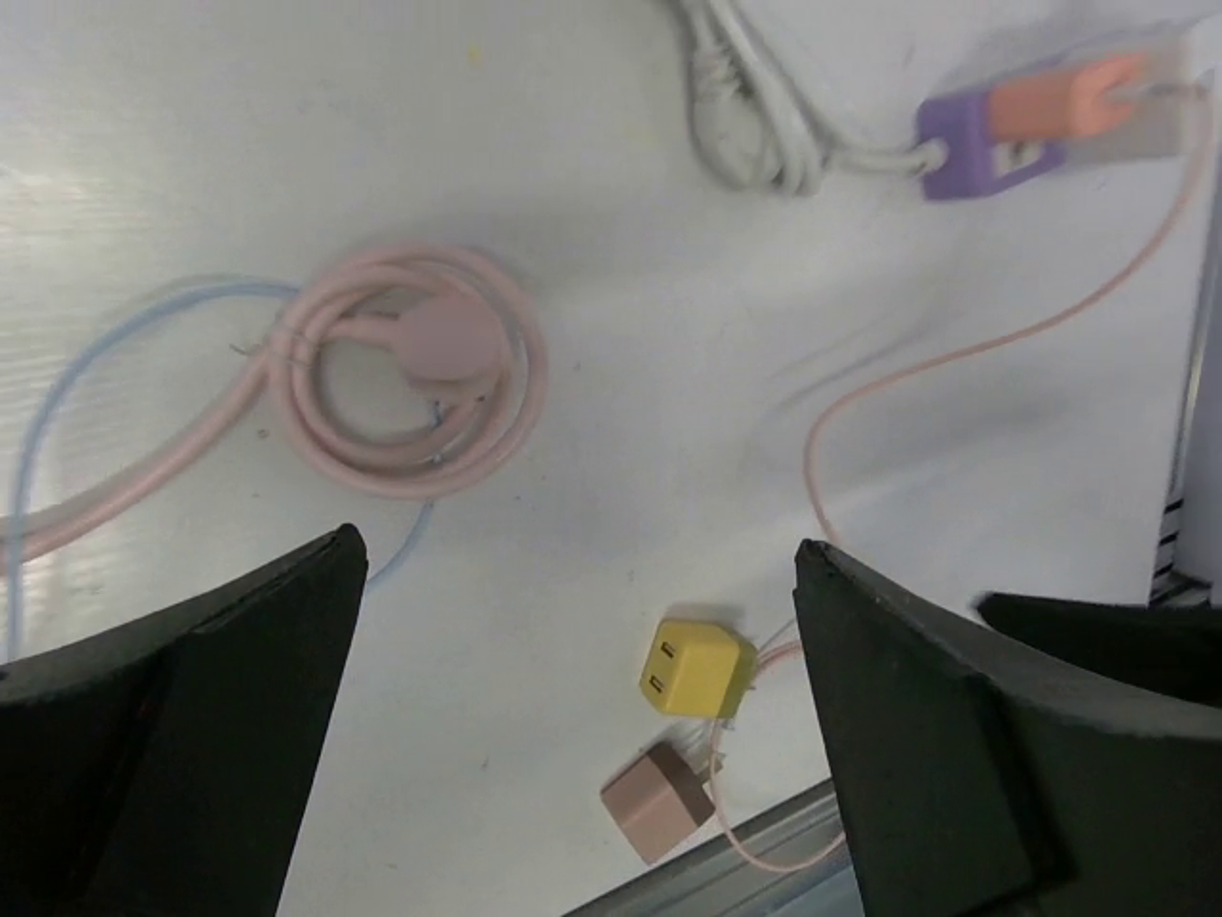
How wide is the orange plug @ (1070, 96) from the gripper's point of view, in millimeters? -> 30 millimeters
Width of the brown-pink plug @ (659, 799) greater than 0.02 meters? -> yes
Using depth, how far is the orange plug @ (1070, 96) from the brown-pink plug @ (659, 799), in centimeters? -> 36.5 centimeters
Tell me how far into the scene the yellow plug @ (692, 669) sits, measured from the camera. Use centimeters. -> 35.3 centimeters
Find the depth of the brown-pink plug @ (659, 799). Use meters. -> 0.363 meters
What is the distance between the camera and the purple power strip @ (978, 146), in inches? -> 13.6 inches
